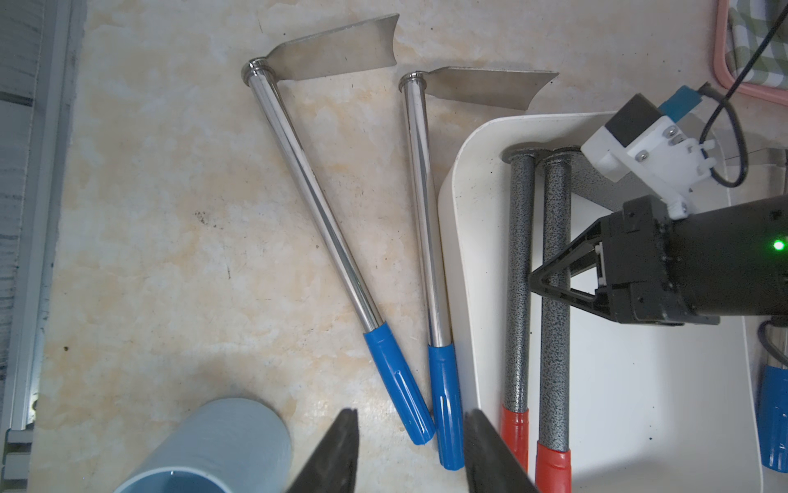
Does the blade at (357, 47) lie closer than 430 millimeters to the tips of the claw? yes
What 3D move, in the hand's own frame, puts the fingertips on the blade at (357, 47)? left: 3.7 centimeters / up: 13.1 centimeters / forward: 23.4 centimeters
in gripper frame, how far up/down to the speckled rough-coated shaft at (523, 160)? up: 4.8 centimeters
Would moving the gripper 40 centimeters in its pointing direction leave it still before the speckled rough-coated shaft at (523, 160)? no
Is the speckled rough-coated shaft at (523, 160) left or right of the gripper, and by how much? right: 10.9 centimeters
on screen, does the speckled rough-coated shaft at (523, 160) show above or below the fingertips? above
